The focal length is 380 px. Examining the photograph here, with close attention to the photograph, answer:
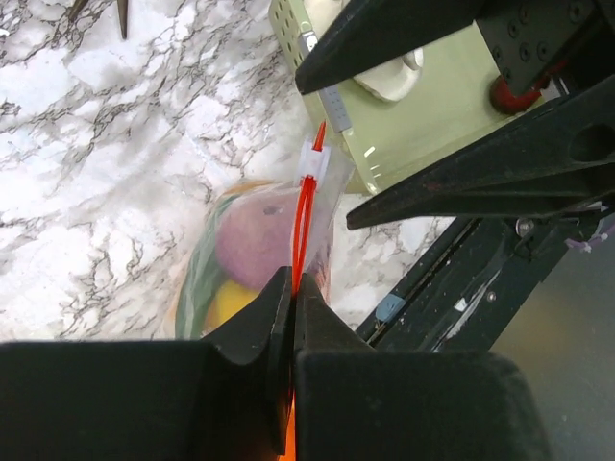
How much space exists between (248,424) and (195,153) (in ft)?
1.03

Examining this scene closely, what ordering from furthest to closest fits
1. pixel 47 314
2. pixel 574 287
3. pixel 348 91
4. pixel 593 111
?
pixel 574 287, pixel 348 91, pixel 47 314, pixel 593 111

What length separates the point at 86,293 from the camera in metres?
0.31

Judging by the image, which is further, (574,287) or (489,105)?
(574,287)

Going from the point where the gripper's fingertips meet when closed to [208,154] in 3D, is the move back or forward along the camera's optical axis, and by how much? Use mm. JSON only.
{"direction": "forward", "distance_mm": 194}

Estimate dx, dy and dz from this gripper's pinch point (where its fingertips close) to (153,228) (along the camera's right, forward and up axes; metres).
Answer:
(-0.131, 0.180, 0.025)

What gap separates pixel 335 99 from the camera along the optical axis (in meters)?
0.29

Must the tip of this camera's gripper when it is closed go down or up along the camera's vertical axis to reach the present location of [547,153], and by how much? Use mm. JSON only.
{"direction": "up", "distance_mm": 39}

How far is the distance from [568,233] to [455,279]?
18.9cm

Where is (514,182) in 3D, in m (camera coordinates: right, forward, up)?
(0.066, 0.121, 0.017)

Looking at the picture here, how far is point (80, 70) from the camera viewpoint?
30.7 centimetres

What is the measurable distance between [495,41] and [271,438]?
160 mm

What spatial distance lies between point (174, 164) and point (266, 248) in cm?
17.2

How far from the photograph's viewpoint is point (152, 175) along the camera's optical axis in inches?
12.91

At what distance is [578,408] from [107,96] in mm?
678

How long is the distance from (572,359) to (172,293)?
1.719 feet

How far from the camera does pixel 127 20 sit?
31.7 cm

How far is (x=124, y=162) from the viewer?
320 millimetres

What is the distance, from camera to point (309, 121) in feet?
1.23

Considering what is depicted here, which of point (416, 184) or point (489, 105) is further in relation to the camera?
point (489, 105)

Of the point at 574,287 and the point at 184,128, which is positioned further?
the point at 574,287

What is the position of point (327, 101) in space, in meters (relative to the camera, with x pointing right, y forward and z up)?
(0.013, 0.295, 0.105)

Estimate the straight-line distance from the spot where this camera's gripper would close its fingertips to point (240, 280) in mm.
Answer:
70

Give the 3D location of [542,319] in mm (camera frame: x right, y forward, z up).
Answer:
(303, 486, -110)

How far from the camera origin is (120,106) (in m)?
0.32

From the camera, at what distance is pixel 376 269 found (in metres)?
0.41

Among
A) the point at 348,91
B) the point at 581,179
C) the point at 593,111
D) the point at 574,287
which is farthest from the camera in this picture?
the point at 574,287
